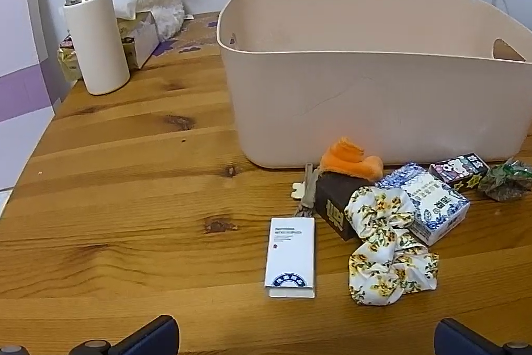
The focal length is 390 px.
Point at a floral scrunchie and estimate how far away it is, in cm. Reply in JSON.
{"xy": [386, 246], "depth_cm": 24.1}
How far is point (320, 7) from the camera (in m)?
0.39
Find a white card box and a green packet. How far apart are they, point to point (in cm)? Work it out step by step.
White card box: pixel (291, 258), depth ~ 25.9 cm
Green packet: pixel (509, 179), depth ~ 28.7 cm
Difference in the image plane ~ 18.5 cm
Depth difference = 28.7 - 25.9 = 2.8 cm
Total distance = sqrt(difference in the image plane**2 + depth difference**2) = sqrt(18.5**2 + 2.8**2) = 18.7 cm
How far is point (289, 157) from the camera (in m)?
0.32
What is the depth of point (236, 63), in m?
0.25
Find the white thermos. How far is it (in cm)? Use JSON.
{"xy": [96, 40], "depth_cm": 39.5}
